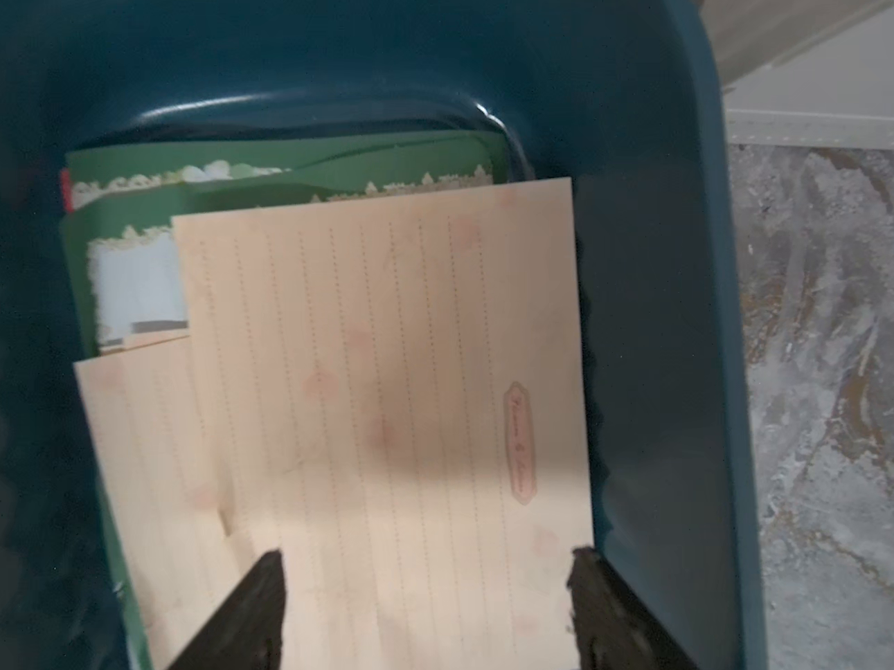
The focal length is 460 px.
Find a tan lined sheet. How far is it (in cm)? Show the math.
Pixel: (384, 320)
Opposite edges: (231, 478), (584, 444)
Span in the image = sqrt((584 - 231)^2 + (478 - 444)^2) = 355 px
True span: about 10.0 cm
Depth = focal length * true span / span in the image = 460 * 10.0 / 355 = 13.0 cm
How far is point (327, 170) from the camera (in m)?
0.131
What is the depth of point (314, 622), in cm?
13.1
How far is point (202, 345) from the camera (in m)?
0.120
